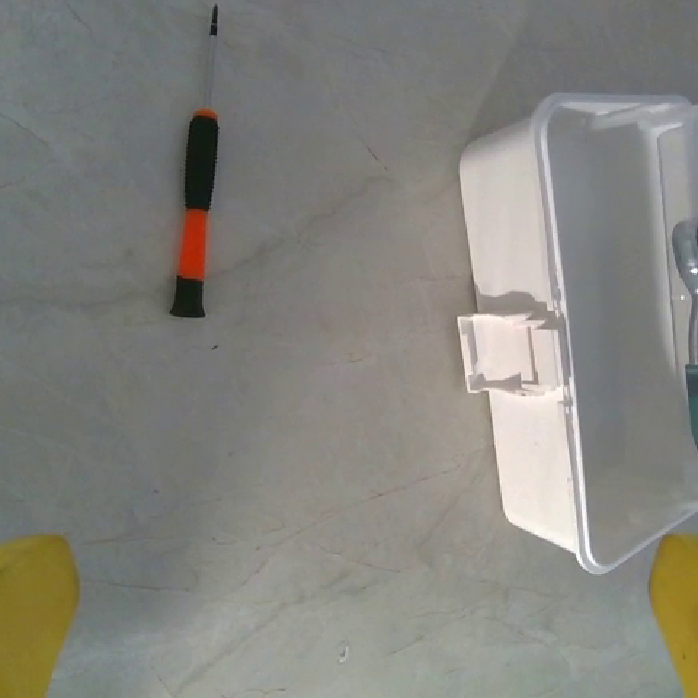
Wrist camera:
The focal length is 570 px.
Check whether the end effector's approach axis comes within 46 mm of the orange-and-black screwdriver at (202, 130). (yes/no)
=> no
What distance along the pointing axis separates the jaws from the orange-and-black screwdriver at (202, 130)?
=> 20.9 cm
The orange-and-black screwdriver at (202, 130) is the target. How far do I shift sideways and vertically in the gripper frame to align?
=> left: 7.1 cm and up: 4.9 cm
